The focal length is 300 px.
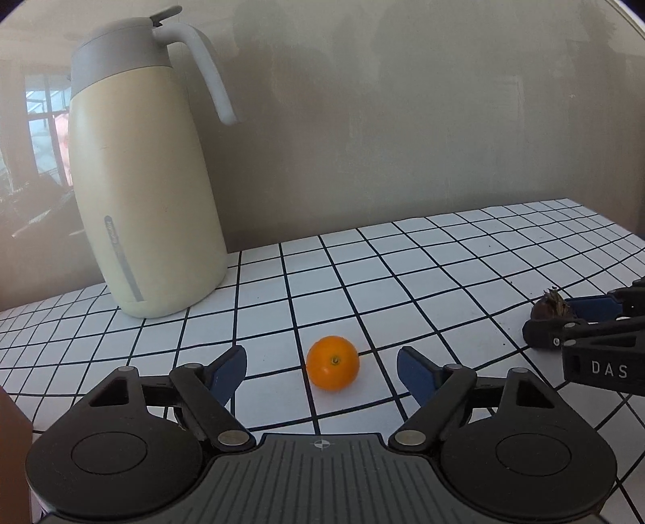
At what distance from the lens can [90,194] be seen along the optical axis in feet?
0.609

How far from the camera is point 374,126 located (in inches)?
13.20

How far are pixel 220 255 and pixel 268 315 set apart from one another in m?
0.089

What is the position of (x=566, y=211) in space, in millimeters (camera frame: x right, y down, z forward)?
(396, -111, 363)

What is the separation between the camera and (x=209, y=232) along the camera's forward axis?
0.861ft

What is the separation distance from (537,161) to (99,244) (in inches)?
24.25

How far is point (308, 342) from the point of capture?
0.685ft

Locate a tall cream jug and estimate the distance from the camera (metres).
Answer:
(148, 189), 0.201 metres

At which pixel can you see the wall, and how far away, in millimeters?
(403,120), 336 millimeters

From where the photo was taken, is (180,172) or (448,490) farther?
(180,172)

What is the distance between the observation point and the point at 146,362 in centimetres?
20.2

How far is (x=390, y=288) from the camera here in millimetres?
253

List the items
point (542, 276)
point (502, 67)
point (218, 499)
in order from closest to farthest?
point (218, 499)
point (542, 276)
point (502, 67)

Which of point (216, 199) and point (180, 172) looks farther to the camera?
point (216, 199)

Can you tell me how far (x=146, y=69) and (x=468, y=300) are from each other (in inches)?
12.78

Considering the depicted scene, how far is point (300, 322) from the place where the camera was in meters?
0.228

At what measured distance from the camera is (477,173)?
38.7 centimetres

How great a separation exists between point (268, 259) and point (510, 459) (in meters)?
0.300

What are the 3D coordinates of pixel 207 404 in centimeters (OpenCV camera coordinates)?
(-3.2, 3.5, 7.4)
